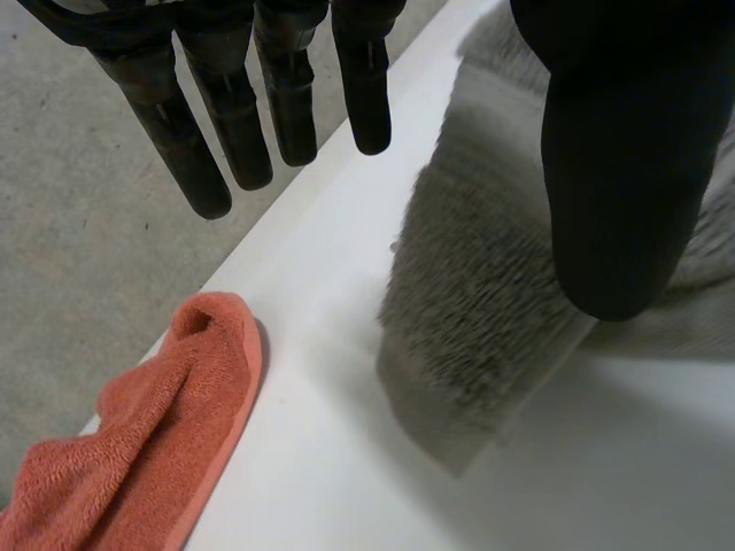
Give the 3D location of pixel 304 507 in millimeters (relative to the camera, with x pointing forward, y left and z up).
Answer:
(187, 27, -95)

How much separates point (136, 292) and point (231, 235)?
0.137 meters

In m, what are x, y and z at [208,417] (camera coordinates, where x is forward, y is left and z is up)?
(0.268, 0.096, -0.082)

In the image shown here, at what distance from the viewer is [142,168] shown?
54.3 cm

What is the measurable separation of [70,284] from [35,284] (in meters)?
0.034

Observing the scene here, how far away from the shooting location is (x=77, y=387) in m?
0.543

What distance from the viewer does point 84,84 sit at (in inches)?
19.83

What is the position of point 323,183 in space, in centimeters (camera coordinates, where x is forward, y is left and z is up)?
(49.6, 5.0, 10.6)

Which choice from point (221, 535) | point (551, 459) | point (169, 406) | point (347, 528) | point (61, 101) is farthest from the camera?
point (61, 101)

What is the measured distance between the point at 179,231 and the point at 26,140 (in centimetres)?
18.1

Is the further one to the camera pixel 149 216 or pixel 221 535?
pixel 149 216

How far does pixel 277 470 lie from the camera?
0.216 m

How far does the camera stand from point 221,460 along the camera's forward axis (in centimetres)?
24.8

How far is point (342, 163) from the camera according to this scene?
49.2cm

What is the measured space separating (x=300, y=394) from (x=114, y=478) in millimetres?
112

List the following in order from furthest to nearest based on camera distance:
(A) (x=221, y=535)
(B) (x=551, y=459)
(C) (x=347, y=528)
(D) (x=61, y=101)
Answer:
1. (D) (x=61, y=101)
2. (A) (x=221, y=535)
3. (C) (x=347, y=528)
4. (B) (x=551, y=459)

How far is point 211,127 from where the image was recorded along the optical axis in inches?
22.41

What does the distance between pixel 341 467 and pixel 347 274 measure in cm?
13.7

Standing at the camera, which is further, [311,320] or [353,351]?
[311,320]

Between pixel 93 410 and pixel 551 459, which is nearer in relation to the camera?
pixel 551 459

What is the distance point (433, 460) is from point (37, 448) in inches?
9.08

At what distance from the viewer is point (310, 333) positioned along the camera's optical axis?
0.916ft

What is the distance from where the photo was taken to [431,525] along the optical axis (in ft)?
0.485
